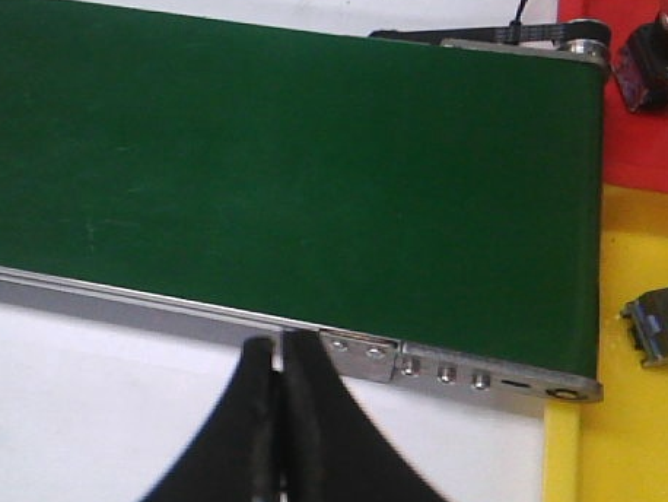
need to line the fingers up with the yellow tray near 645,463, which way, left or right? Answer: Looks like right.
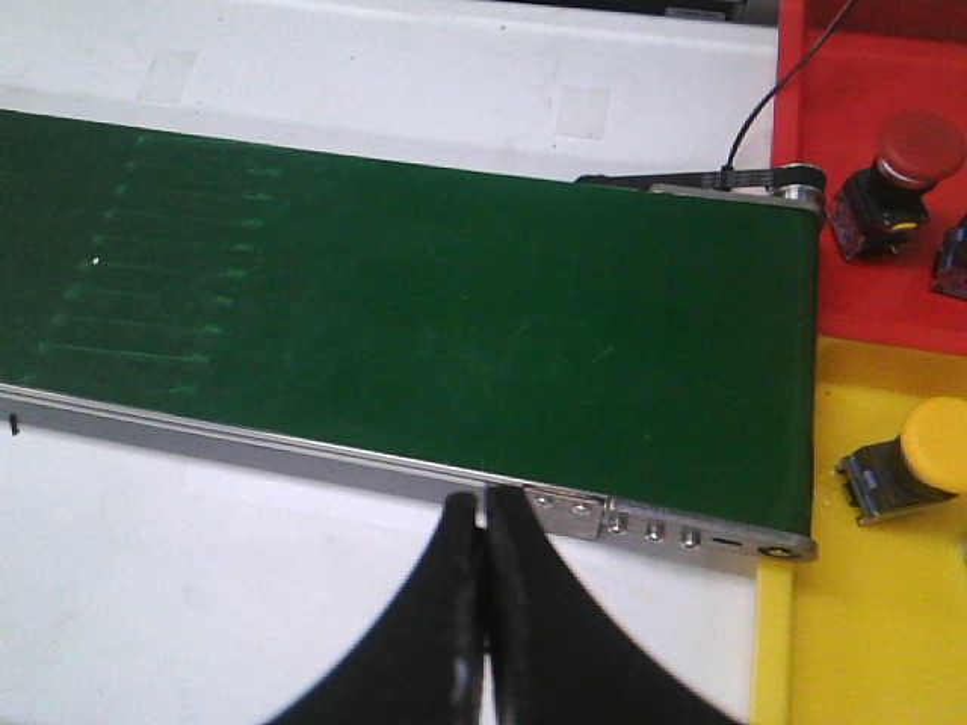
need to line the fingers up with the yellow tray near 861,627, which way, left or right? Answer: Looks like right.
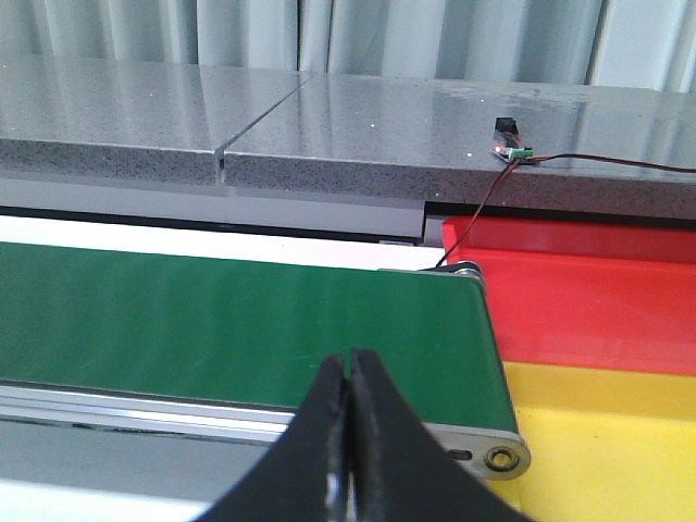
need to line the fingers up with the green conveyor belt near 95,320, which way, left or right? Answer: Looks like left.
